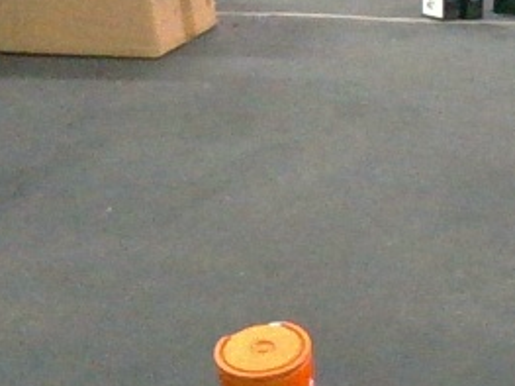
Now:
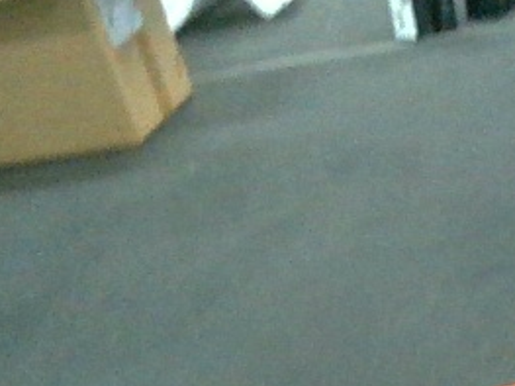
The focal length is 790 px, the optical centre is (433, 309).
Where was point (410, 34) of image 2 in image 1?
[436, 12]
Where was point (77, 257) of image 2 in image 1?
[81, 140]
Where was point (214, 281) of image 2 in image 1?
[212, 181]
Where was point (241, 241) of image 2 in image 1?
[243, 154]
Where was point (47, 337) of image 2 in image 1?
[42, 200]
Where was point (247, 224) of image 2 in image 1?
[251, 141]
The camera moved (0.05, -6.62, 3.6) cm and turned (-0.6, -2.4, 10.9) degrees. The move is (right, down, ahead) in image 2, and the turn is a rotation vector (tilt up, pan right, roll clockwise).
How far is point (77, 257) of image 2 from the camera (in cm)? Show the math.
Same point in image 1: (81, 140)
Lens distortion: small
Without the rotation = (81, 140) rotated by (0.6, 2.4, -10.9) degrees = (93, 200)
Shift in y = 200 - 257 = -57 px
Pixels from centre = 200 - 309 = -109 px
Depth = (focal length * move down - pixels from centre * move ahead) / shift = (790 * (-6.62) - (-109) * 3.6) / (-57) = (-5229.8 - (-392.4)) / (-57) = -4837.4 / (-57) = 84.9 cm
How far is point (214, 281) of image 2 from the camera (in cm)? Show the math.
Same point in image 1: (212, 181)
Lens distortion: small
Without the rotation = (212, 181) rotated by (0.6, 2.4, -10.9) degrees = (226, 215)
Shift in y = 215 - 281 = -66 px
Pixels from centre = 215 - 309 = -94 px
Depth = (focal length * move down - pixels from centre * move ahead) / shift = (790 * (-6.62) - (-94) * 3.6) / (-66) = (-5229.8 - (-338.4)) / (-66) = -4891.4 / (-66) = 74.1 cm
